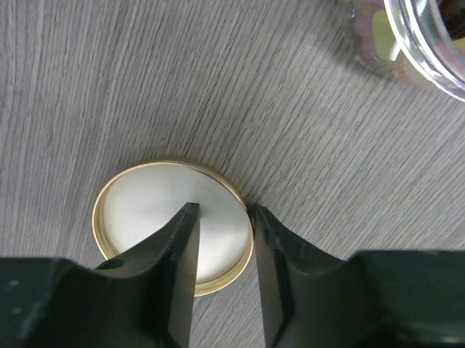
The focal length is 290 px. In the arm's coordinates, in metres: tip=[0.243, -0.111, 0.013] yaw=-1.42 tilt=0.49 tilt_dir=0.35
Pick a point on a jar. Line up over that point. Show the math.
Jar: pixel (409, 41)
Spot straight below the gripper: (226, 210)
Offset right in the image: about 0.051 m
Offset up in the image: about 0.078 m
Image right, in the arm's axes = (cos(yaw), sin(yaw)) = (cos(-1.42), sin(-1.42)) = (0.150, -0.989)
Image up, in the arm's axes = (-sin(yaw), cos(yaw)) = (0.989, 0.150)
Move = offset right * image right + offset up * image up = 0.051 * (0.150, -0.989) + 0.078 * (0.989, 0.150) = (0.085, -0.039) m
New position = tip + move = (0.243, -0.111) + (0.085, -0.039) = (0.328, -0.150) m
Distance to move = sqrt(0.085^2 + (-0.039)^2) = 0.094 m
Lined up before the move (within 0.02 m)? 0.094 >= 0.02, so no
